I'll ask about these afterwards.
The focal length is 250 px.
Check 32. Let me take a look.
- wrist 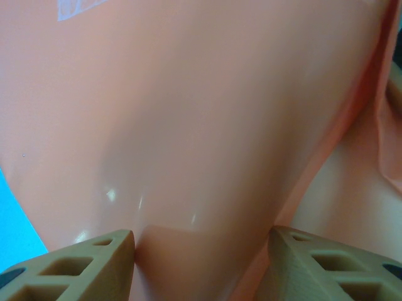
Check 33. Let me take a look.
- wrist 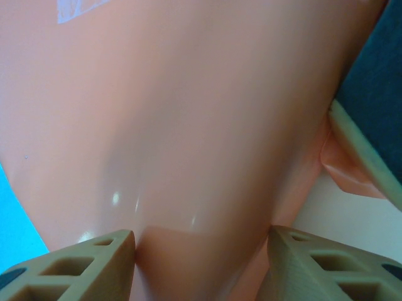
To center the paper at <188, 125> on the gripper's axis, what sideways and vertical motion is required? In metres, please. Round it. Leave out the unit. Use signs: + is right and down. [0.00, -0.04]
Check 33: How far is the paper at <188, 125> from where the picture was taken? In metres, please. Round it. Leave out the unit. 0.08
